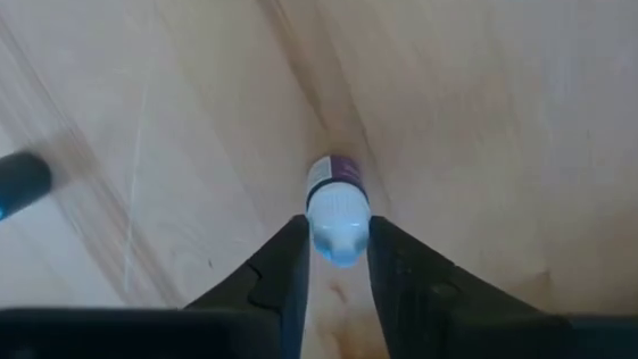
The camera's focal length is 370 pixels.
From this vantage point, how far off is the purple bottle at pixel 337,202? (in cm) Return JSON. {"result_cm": 9.8}
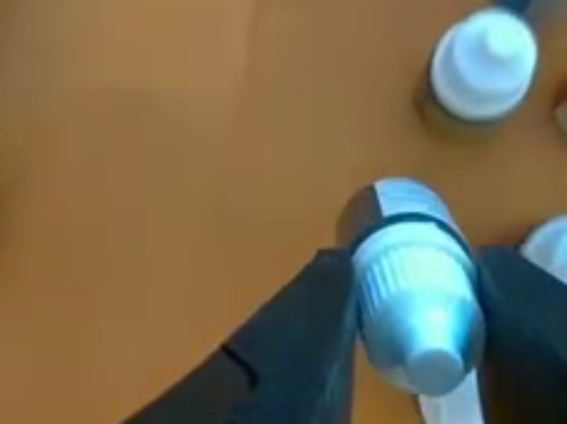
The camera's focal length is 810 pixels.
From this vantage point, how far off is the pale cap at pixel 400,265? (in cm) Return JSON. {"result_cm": 9.7}
